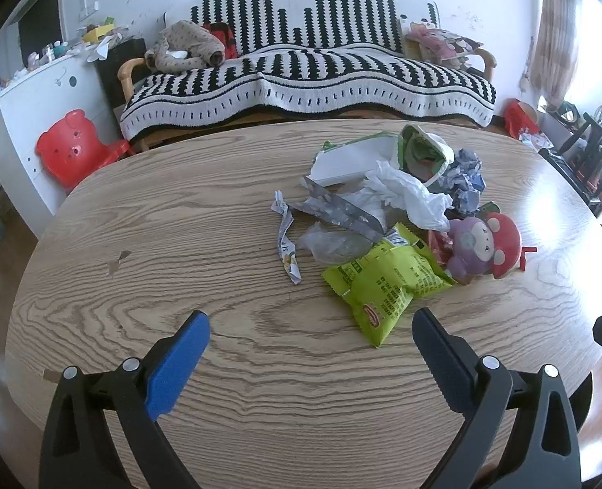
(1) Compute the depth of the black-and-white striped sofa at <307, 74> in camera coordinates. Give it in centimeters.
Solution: Around 73 cm.
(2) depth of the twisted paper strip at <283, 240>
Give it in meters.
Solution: The twisted paper strip at <283, 240> sits about 0.24 m away.
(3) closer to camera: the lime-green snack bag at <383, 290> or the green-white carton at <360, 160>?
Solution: The lime-green snack bag is nearer.
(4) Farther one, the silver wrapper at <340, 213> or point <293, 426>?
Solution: The silver wrapper at <340, 213>, I'd say.
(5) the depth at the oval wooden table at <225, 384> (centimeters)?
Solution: Maybe 17 cm.
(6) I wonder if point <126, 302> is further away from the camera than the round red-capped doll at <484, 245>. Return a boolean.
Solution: true
